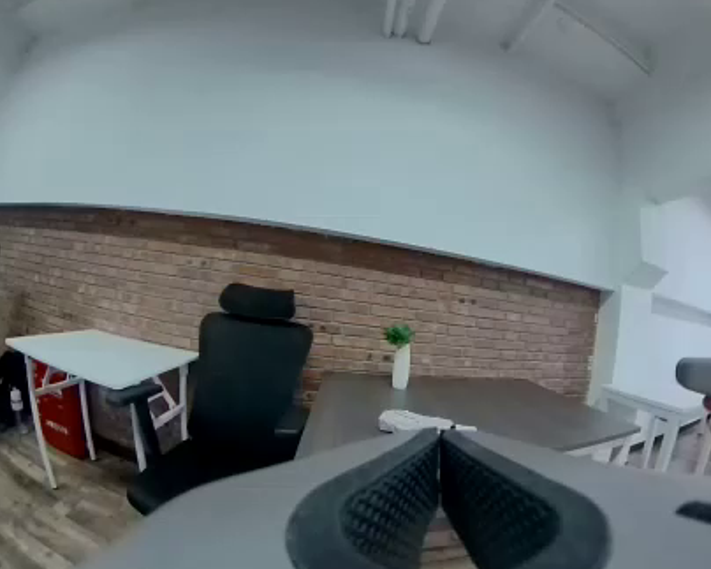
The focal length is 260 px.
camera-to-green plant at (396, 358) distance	114 cm
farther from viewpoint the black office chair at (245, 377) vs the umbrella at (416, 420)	the black office chair
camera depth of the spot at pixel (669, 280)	124 cm
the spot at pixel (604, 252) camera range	128 cm
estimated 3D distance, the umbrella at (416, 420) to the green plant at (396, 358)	46 cm
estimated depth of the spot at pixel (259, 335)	121 cm
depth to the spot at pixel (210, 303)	137 cm
